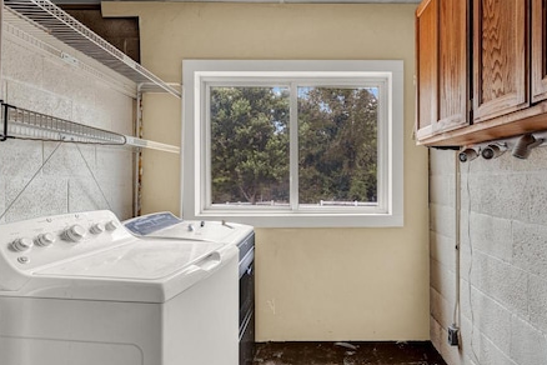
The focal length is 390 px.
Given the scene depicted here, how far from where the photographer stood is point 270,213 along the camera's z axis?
9.16 ft

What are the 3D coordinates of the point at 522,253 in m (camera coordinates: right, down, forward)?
(1.02, 0.29, 1.51)

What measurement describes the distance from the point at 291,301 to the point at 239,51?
1749 mm

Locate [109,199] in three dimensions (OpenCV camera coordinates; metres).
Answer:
(-0.98, 0.10, 2.49)

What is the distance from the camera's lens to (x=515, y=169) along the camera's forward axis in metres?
1.56

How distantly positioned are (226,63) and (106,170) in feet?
3.39

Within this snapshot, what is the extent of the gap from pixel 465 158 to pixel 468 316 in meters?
0.87

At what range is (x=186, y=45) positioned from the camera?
8.96ft

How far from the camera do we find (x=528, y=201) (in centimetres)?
146

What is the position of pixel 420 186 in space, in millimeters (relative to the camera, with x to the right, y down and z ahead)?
(1022, 30, 2623)

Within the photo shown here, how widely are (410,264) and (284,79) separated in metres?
1.58

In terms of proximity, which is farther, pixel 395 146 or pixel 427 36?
pixel 395 146

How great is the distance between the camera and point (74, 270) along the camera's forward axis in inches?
51.7

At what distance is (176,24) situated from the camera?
2.73m

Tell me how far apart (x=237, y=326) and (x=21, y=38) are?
5.21ft

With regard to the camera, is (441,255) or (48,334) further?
(441,255)

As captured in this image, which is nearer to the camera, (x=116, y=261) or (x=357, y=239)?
(x=116, y=261)

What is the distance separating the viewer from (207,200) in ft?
9.51

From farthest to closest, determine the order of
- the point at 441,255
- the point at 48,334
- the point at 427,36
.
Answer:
the point at 441,255 > the point at 427,36 > the point at 48,334

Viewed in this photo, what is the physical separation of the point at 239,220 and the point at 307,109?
935 millimetres

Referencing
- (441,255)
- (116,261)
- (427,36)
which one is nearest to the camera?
(116,261)

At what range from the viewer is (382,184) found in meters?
2.78

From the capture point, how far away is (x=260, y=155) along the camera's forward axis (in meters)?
2.86
